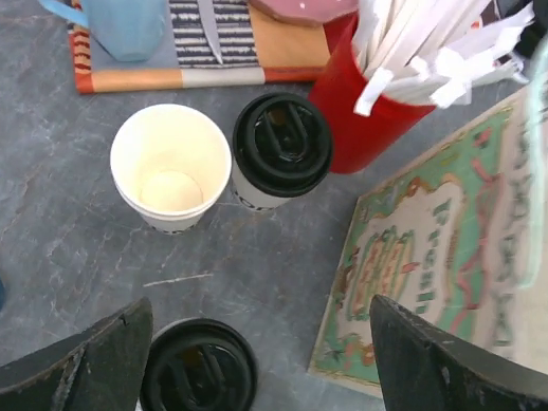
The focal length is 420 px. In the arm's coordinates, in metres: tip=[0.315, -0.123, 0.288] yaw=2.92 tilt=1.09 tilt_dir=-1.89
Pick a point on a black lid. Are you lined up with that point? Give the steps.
Black lid: pixel (199, 385)
Where the gripper would land if it went straight down: (224, 324)
Offset right in the image: about -0.018 m
Offset up in the image: about -0.043 m
Image right, in the arm's axes = (cos(yaw), sin(yaw)) = (cos(2.92), sin(2.92)) = (-0.976, 0.220)
Image up, in the arm's axes = (-sin(yaw), cos(yaw)) = (-0.220, -0.976)
Move = offset right * image right + offset up * image up = -0.018 * (-0.976, 0.220) + (-0.043) * (-0.220, -0.976) = (0.027, 0.038) m
Goal = tip + move = (0.315, -0.123) + (0.027, 0.038) = (0.342, -0.085) m
Distance to move = sqrt(0.027^2 + 0.038^2) = 0.047 m
Lined up (within 0.02 m)? 0.047 >= 0.02, so no
